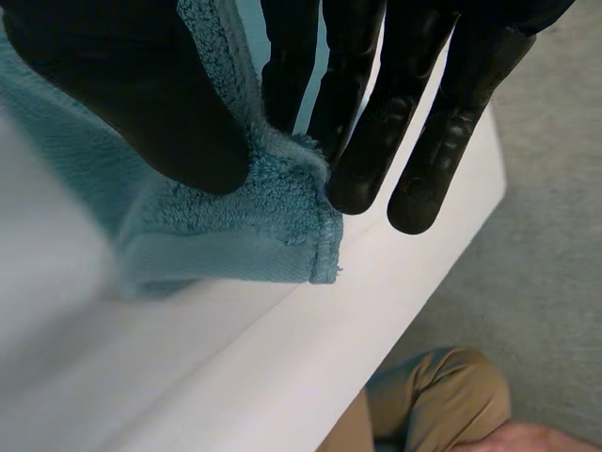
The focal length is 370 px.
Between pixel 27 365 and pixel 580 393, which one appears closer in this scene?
pixel 27 365

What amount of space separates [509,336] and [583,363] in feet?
0.442

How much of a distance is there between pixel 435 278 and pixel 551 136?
360 mm

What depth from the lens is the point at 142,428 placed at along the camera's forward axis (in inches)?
8.38

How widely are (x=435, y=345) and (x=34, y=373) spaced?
972mm

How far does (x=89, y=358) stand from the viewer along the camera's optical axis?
0.634 feet

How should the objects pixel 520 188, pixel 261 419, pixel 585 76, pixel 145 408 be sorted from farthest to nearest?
pixel 520 188
pixel 585 76
pixel 261 419
pixel 145 408

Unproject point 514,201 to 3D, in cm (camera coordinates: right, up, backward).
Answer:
(40.7, 4.1, -69.3)

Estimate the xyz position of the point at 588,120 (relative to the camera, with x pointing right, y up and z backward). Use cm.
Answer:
(45.2, 16.0, -57.0)

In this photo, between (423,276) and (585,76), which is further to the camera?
(585,76)

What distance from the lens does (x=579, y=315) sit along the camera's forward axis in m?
0.702

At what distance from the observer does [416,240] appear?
434 millimetres

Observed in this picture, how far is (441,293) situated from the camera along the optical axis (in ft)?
2.934

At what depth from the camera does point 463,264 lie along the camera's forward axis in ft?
2.692

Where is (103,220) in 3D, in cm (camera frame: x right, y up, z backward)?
(-9.9, 0.1, -18.9)

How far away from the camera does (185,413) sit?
231 millimetres

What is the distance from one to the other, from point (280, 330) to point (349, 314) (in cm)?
8.5

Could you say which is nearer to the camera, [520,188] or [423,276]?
[423,276]

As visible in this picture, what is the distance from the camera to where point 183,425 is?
0.230m

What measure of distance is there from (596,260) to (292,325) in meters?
0.637

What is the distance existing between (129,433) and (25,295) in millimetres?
98

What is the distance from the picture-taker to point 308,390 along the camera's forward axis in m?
0.303

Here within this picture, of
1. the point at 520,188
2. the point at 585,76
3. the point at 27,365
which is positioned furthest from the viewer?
the point at 520,188
